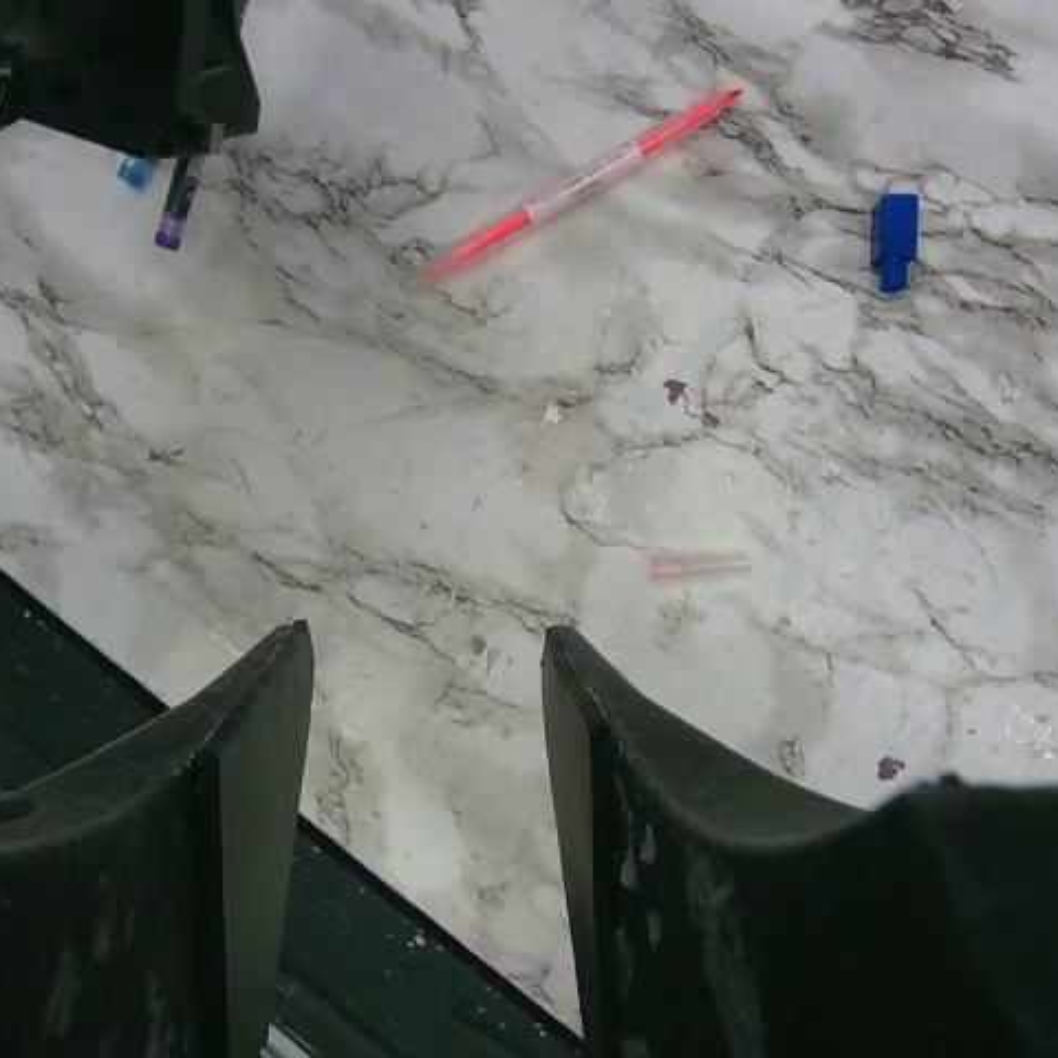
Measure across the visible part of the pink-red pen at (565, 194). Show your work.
Physical size: about 13.6 cm
Edge pixels: (429, 275), (740, 91)
Size in the image = sqrt((740 - 429)^2 + (275 - 91)^2) = 361 px
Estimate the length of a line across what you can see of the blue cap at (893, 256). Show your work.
Physical size: about 3.6 cm
Edge pixels: (891, 292), (897, 191)
Size in the image = sqrt((897 - 891)^2 + (292 - 191)^2) = 101 px
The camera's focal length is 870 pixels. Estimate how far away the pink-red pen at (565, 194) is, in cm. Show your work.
Depth = focal length * physical size / size in the image = 870 * 13.6 / 361 = 32.8 cm
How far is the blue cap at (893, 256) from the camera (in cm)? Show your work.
Depth = focal length * physical size / size in the image = 870 * 3.6 / 101 = 31.0 cm
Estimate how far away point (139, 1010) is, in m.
0.072
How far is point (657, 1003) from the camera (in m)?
0.065
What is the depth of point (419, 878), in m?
0.313
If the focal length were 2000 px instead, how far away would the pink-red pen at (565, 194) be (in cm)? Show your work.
Depth = focal length * physical size / size in the image = 2000 * 13.6 / 361 = 75.3 cm
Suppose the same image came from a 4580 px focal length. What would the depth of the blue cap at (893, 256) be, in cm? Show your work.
Depth = focal length * physical size / size in the image = 4580 * 3.6 / 101 = 163.2 cm
